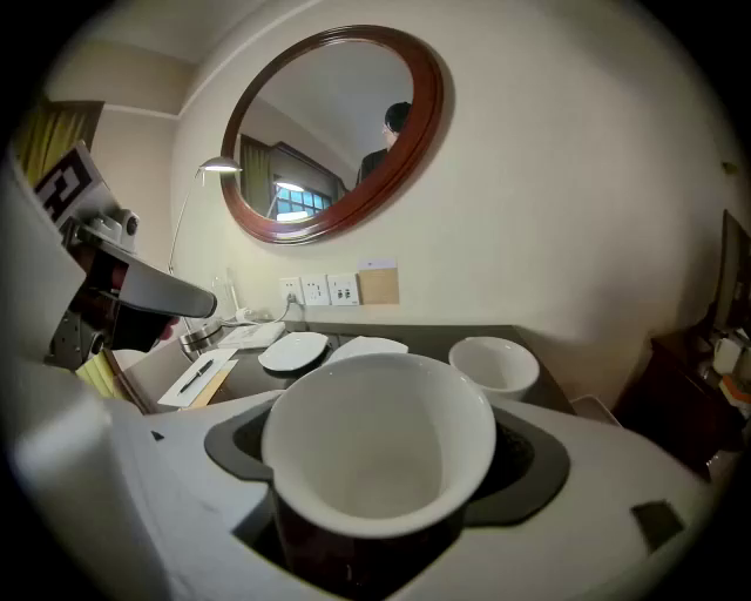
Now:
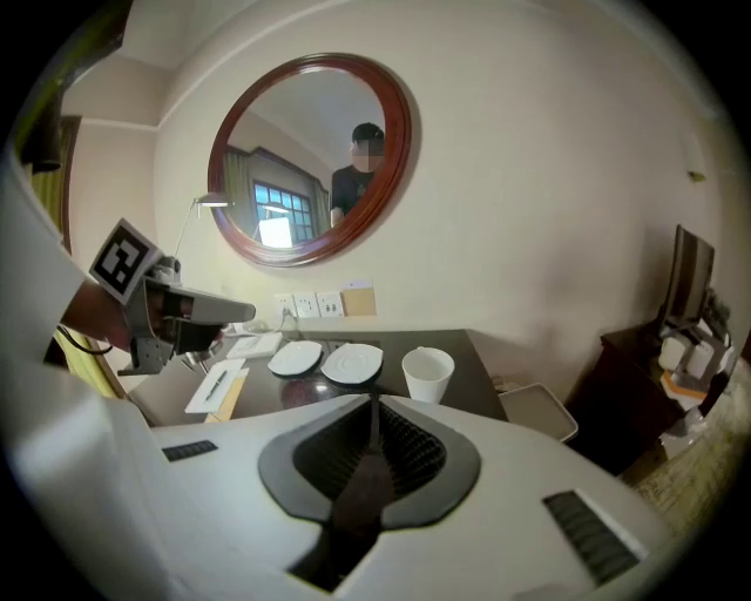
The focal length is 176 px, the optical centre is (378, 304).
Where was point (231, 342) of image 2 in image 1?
[229, 331]
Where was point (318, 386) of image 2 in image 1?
hidden
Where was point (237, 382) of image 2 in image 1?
[220, 375]
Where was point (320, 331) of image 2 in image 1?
[330, 323]
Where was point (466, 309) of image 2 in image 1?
[512, 298]
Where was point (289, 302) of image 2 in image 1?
[295, 286]
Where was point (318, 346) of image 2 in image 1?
[323, 339]
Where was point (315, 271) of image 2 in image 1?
[325, 249]
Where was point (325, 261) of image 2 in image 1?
[338, 235]
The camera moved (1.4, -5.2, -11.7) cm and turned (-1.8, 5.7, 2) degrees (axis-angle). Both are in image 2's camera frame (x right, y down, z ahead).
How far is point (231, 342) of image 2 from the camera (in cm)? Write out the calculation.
Same point in image 1: (229, 331)
Lens distortion: too large to triangulate
Depth: about 58.5 cm
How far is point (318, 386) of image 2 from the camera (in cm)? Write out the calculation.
Same point in image 1: hidden, so can't triangulate
Depth: about 37.1 cm
